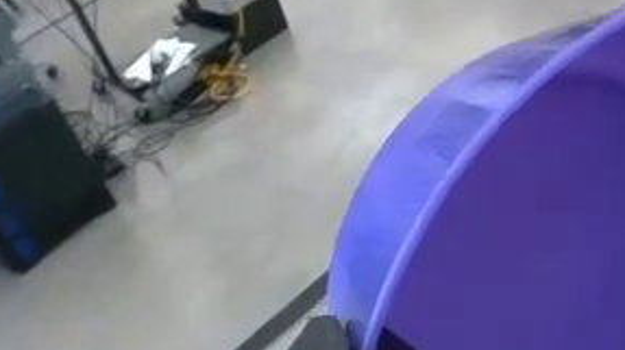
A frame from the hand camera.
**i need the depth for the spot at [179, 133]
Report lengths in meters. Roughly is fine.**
About 3.03 meters

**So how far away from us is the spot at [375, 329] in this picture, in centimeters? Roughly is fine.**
About 9 centimeters

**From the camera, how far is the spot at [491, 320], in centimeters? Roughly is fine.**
About 15 centimeters

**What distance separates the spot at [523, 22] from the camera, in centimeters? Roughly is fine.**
About 285 centimeters

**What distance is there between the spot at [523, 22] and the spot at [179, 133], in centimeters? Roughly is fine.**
About 147 centimeters

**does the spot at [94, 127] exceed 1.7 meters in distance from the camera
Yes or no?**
Yes

